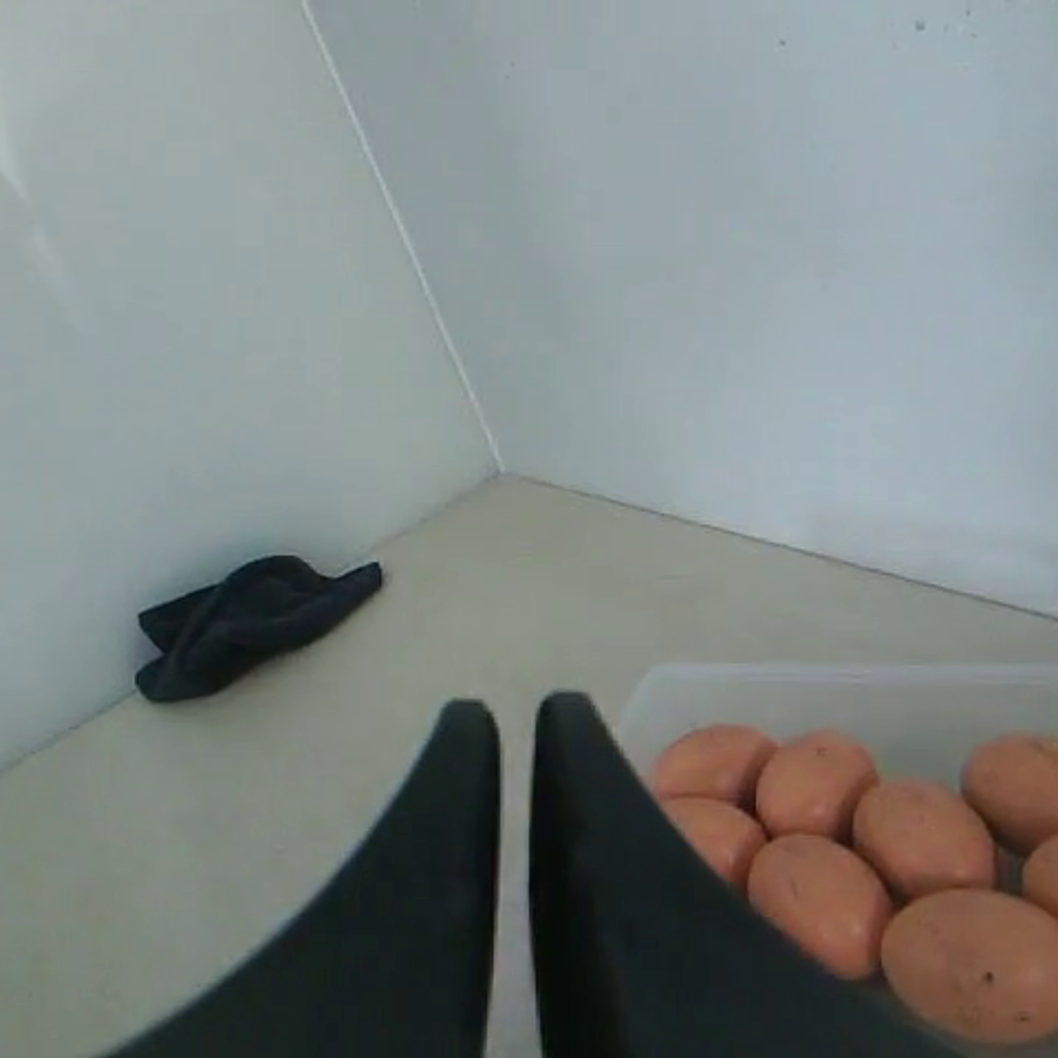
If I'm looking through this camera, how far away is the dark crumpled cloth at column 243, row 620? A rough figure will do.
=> 858 mm.
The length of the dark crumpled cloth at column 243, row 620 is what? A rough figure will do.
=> 212 mm.
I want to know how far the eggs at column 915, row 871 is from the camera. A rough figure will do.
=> 363 mm.
